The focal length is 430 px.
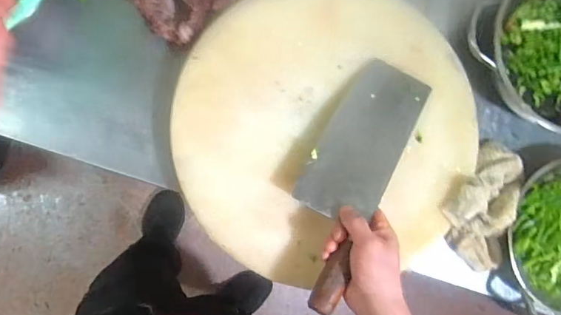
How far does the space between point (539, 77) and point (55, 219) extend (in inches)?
50.45

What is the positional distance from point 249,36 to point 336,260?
312 mm

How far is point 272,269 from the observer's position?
0.566m

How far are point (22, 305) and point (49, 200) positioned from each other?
0.327 metres

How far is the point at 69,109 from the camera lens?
57.5 cm

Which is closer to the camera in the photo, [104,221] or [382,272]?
[382,272]

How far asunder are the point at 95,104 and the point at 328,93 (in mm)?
318

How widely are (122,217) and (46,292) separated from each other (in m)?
0.321

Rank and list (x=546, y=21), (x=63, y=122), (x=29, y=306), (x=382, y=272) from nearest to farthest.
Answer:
1. (x=382, y=272)
2. (x=63, y=122)
3. (x=546, y=21)
4. (x=29, y=306)

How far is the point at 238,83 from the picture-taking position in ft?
1.903

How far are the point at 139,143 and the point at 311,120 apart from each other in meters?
0.240

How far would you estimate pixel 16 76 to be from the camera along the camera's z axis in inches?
21.79

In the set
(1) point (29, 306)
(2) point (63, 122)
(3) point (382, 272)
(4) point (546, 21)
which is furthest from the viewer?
(1) point (29, 306)

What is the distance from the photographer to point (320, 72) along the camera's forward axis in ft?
1.973

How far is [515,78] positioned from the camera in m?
0.694

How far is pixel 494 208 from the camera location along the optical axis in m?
0.621

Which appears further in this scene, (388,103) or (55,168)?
(55,168)

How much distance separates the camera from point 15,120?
0.541 m

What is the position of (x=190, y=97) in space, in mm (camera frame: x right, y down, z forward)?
(-117, -77, 563)

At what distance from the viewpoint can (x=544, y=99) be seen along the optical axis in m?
0.688

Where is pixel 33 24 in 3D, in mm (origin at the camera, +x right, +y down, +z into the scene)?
(-361, -195, 630)

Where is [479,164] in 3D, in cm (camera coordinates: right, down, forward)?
(28.5, 1.1, 63.2)

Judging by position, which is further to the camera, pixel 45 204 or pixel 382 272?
pixel 45 204
